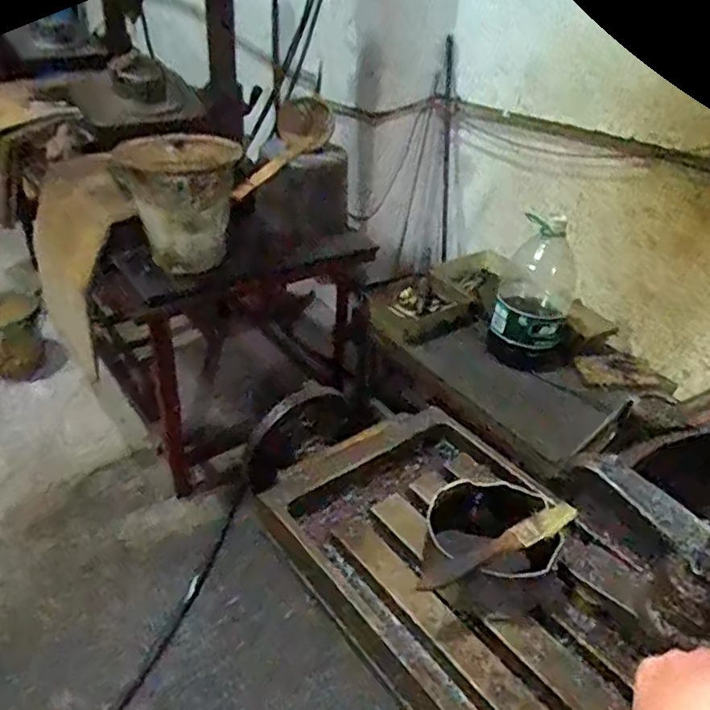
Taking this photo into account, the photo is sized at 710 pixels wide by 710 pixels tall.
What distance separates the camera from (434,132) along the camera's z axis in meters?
2.057

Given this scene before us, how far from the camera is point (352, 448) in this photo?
0.652 meters

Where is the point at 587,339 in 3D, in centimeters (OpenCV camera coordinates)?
(57.7, -3.9, 153.0)

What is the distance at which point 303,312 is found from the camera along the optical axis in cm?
232.6

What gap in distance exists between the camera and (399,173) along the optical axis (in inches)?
82.97

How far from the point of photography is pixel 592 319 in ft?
5.140

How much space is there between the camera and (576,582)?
1.661 ft

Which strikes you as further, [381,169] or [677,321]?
[381,169]

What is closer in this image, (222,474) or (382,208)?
(222,474)

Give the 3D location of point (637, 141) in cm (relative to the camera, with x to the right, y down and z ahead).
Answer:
(70.0, -52.9, 152.3)

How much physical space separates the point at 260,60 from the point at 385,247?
2.361 feet

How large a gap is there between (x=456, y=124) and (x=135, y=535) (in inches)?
62.48

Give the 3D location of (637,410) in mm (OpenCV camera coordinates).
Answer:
(346, 68, 752)

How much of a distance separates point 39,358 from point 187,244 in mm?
901

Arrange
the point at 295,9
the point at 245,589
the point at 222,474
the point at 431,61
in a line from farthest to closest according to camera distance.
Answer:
the point at 295,9, the point at 431,61, the point at 222,474, the point at 245,589

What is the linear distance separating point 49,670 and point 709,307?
1.766 m

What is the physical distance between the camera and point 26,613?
1373 mm

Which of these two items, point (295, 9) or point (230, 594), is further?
point (295, 9)

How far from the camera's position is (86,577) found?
4.882 ft

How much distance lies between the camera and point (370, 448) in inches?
25.83

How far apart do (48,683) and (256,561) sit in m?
0.501

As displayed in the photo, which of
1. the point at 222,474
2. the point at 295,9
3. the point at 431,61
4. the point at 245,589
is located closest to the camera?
the point at 245,589

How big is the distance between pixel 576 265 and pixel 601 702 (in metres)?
1.375
